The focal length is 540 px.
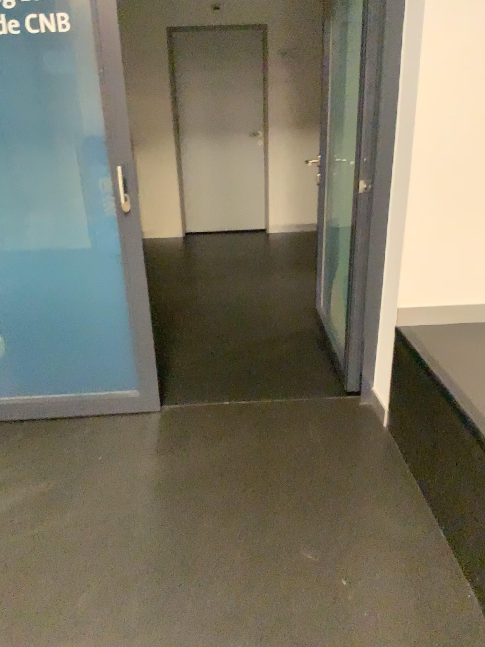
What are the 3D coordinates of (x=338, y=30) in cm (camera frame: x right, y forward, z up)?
(50, 279, 147)

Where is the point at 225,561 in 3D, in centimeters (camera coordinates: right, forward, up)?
(-5, 173, -78)

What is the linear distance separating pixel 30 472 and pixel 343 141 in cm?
223

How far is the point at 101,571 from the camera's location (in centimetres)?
171

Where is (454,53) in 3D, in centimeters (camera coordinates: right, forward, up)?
(72, 183, 89)

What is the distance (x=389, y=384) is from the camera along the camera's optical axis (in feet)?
7.36

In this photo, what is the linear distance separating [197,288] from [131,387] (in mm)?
1835

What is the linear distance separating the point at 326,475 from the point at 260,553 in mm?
462

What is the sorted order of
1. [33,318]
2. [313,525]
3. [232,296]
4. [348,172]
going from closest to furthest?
[313,525], [33,318], [348,172], [232,296]

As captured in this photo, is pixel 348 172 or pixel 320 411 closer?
pixel 320 411

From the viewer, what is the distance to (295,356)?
3.10 m

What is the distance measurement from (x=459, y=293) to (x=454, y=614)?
1.16 metres

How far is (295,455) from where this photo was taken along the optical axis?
2.22 meters

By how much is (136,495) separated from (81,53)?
166 cm

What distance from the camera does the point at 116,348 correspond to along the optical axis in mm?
2459

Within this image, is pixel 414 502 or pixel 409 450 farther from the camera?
pixel 409 450

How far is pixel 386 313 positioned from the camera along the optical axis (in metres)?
2.19

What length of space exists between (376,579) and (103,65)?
6.42 ft

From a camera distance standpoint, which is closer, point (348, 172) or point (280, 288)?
point (348, 172)

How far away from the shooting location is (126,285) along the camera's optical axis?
2305 mm

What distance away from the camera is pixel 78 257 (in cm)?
229

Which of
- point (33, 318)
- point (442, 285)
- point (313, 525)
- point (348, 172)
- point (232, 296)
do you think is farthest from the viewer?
point (232, 296)

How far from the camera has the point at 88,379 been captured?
2.65 meters
